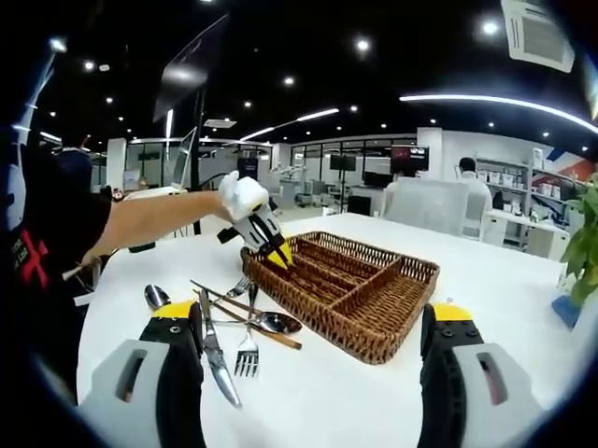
Q1. How far back from the lens is point (392, 358) (m)?
A1. about 0.191 m

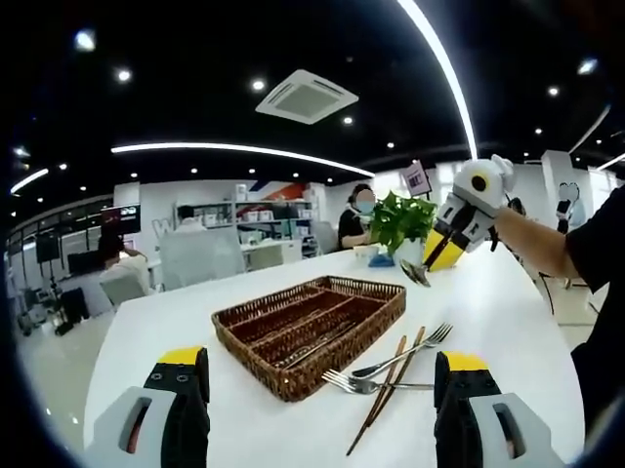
Q2. How far back from the lens is point (279, 133) (m)?
A2. about 3.042 m

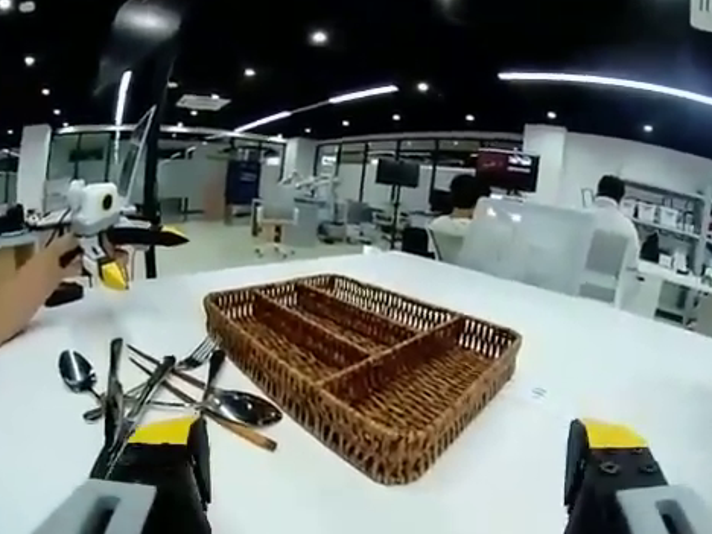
Q3. How far back from the lens is point (396, 352) (m)?
A3. about 0.316 m

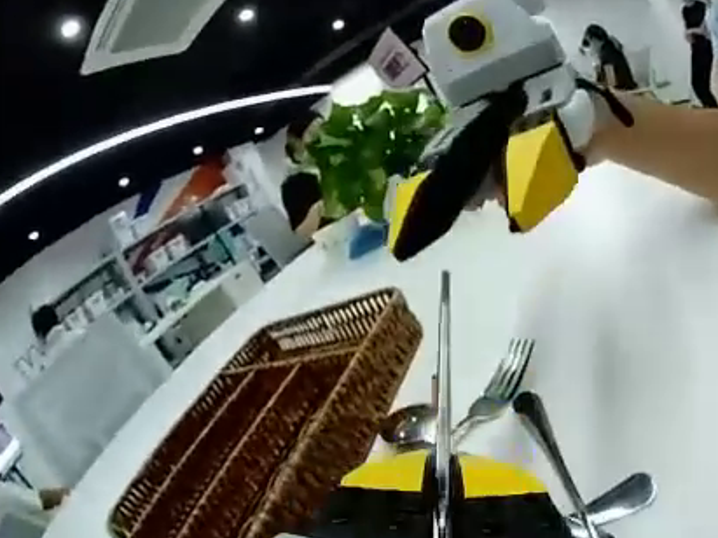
Q4. How far back from the lens is point (418, 179) (m)?
A4. about 0.172 m

